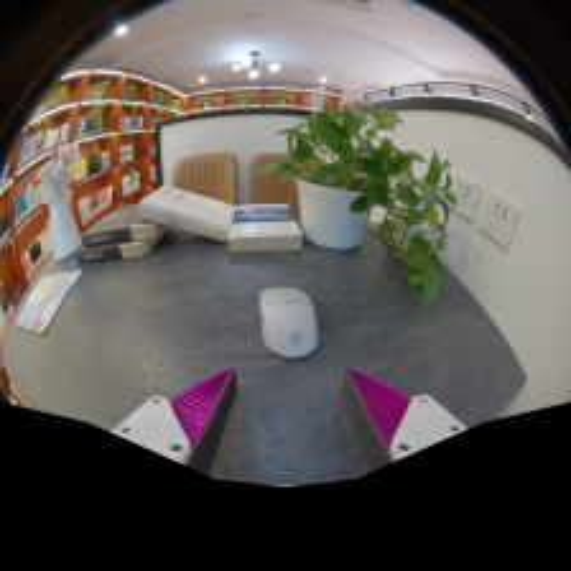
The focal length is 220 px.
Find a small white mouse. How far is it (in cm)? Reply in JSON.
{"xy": [289, 314], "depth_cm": 23.3}
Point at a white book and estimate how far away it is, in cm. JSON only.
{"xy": [174, 207], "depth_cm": 39.0}
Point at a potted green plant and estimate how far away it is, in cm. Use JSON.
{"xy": [342, 164], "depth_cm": 30.3}
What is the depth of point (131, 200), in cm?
214.2
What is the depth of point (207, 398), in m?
0.108
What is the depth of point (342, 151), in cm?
27.3
